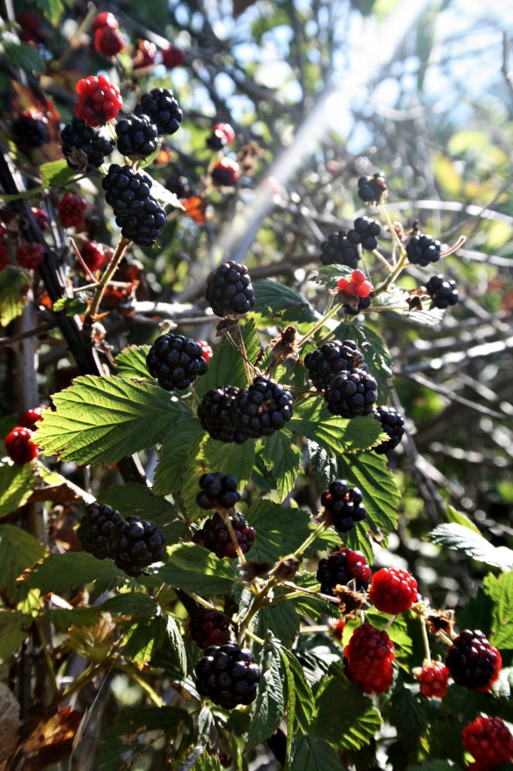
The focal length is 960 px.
| estimated width of the red unripe blackberry at pixel 371,659 | 14 mm |
| real distance the red unripe blackberry at pixel 371,659 to the ripe black blackberry at pixel 227,675 | 51 mm |
| the ripe black blackberry at pixel 227,675 - width | 17 mm |
